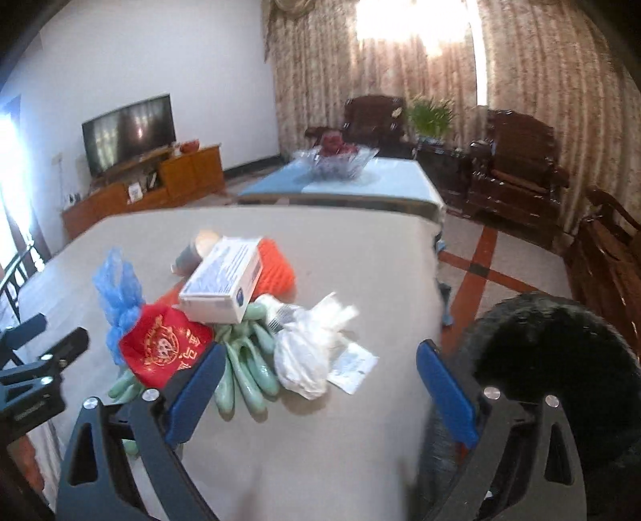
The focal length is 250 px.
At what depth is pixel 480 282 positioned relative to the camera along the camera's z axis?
1.046m

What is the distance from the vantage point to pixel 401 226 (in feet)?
1.405

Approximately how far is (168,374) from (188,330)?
4.5cm

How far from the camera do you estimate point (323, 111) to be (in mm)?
2925

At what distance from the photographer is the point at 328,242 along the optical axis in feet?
1.283

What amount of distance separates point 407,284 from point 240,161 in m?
3.715

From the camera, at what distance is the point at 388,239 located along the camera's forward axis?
0.392 m

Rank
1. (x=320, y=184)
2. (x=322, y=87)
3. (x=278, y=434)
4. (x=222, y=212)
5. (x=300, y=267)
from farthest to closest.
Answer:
(x=322, y=87), (x=320, y=184), (x=222, y=212), (x=300, y=267), (x=278, y=434)

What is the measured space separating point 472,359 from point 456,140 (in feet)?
8.883

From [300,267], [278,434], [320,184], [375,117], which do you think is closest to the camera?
[278,434]

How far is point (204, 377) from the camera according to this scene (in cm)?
8.5

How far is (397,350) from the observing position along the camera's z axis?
21.7cm

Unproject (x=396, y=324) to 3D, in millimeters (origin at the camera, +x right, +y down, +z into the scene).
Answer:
(78, 53, 245)

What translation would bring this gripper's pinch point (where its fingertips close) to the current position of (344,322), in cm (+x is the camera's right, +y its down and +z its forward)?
(1.9, 0.9, 9.1)

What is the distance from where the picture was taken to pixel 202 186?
105.03 inches

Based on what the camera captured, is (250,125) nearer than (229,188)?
No

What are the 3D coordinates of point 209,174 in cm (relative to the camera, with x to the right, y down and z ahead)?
(-140.7, -122.4, 267.8)

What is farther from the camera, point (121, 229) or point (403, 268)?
point (121, 229)

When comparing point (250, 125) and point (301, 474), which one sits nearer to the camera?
point (301, 474)

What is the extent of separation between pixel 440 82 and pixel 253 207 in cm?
260.3

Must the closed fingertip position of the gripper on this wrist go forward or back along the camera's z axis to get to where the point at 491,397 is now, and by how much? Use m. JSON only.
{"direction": "back", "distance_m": 0.070}

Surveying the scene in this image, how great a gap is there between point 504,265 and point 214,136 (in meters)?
3.558

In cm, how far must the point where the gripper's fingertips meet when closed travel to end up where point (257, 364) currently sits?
9.0

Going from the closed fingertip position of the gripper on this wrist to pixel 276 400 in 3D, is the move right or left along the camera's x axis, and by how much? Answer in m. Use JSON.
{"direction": "left", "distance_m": 0.039}

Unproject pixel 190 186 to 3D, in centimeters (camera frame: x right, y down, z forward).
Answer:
(-158.5, -103.8, 252.8)

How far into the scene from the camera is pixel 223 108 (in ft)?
8.891

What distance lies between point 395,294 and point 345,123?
293.6 centimetres
